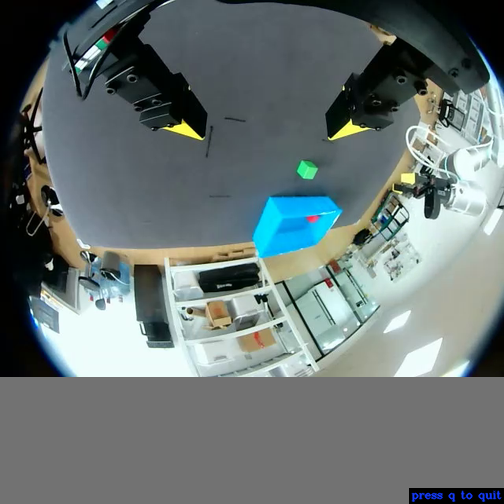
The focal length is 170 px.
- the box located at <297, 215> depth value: 371 mm
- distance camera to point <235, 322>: 1320 mm
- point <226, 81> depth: 205 mm
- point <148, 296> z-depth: 1185 mm
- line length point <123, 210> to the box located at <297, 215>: 389 mm
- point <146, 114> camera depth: 63 mm
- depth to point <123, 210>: 263 mm
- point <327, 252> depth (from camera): 3463 mm
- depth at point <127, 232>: 300 mm
